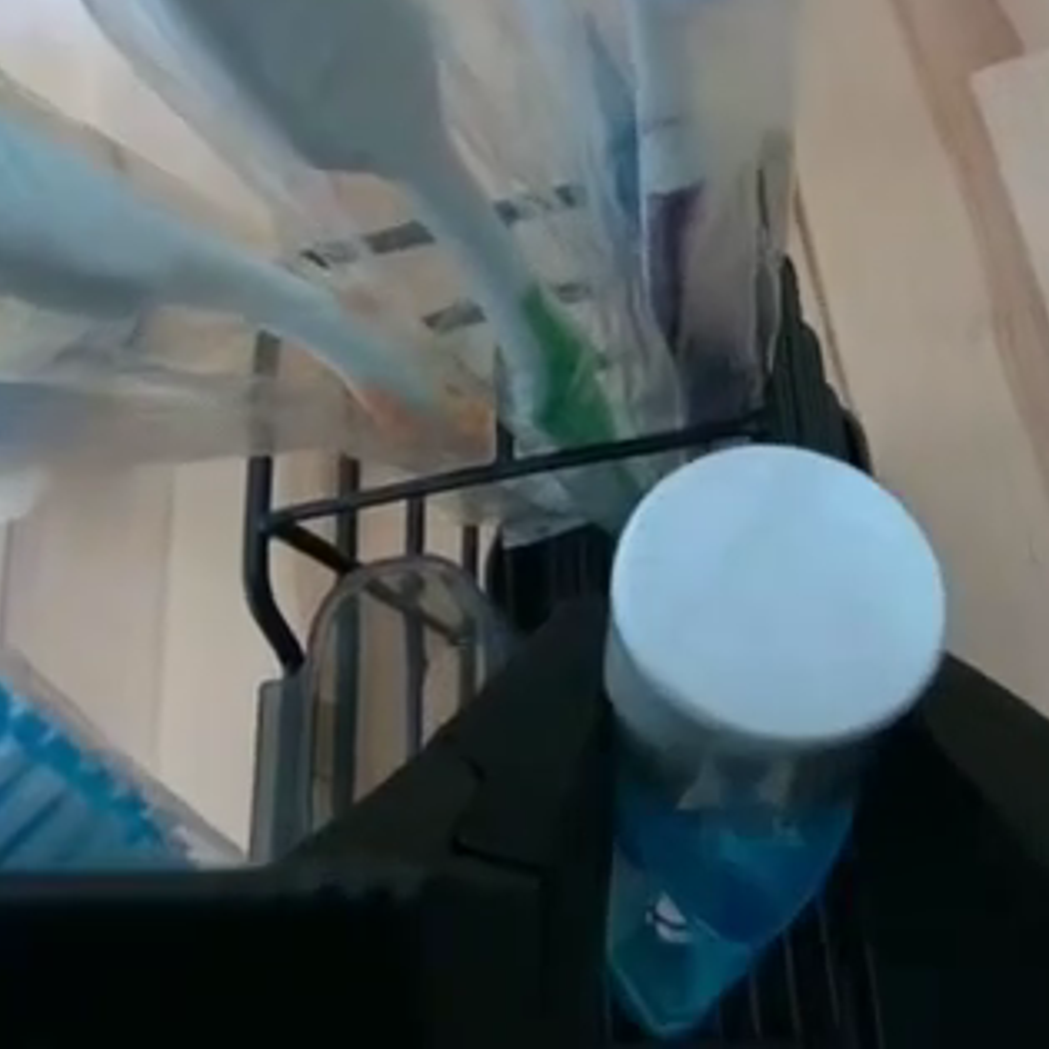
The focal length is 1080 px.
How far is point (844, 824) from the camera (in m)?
0.09
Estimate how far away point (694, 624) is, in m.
0.07
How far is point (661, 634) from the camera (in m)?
0.07
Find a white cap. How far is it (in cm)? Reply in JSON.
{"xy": [780, 587], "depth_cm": 7.4}
